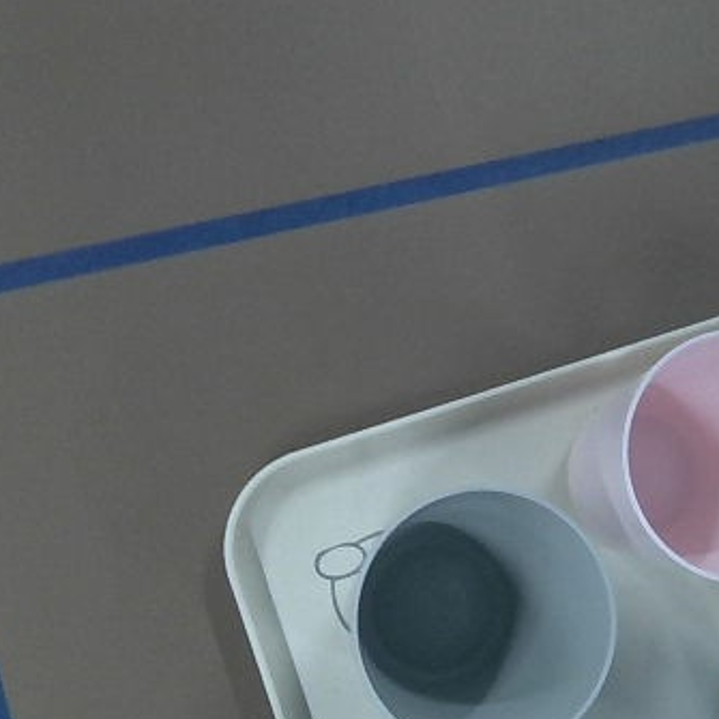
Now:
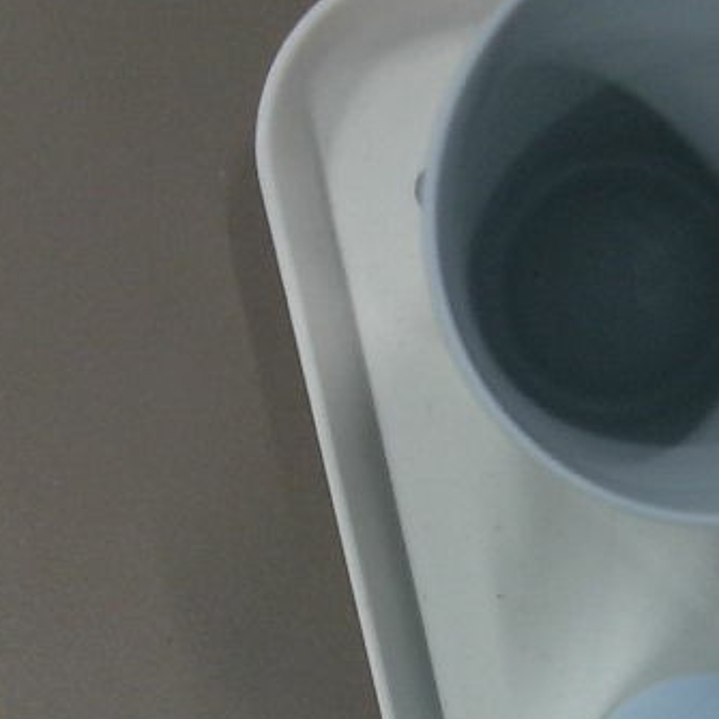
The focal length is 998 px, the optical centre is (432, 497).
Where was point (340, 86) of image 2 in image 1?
[266, 514]
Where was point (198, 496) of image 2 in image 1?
out of view
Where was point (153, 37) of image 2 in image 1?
[151, 496]
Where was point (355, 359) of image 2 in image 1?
[289, 668]
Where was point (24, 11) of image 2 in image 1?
[71, 489]
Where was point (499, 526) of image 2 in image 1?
out of view
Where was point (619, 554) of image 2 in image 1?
out of view
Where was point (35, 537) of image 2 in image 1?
out of view
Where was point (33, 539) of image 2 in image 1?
out of view
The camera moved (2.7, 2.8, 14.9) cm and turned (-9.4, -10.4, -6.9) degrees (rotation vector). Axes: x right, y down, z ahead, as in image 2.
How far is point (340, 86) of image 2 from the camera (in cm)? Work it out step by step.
Match in image 1: (266, 514)
Lens distortion: small
Without the rotation = (266, 514) rotated by (9.4, 10.4, 6.9) degrees = (457, 341)
Shift in y = 341 − 86 = 255 px
Pixels from centre = 341 − 497 = -156 px
Depth = (focal length × move down − pixels from centre × move ahead) / shift = (998 × 2.8 − (-156) × 14.9) / 255 = (2794.4 − (-2324.4)) / 255 = 5118.8 / 255 = 20.1 cm
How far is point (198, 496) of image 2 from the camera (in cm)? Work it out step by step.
Match in image 1: out of view, so can't triangulate
Depth ≈ 21.2 cm
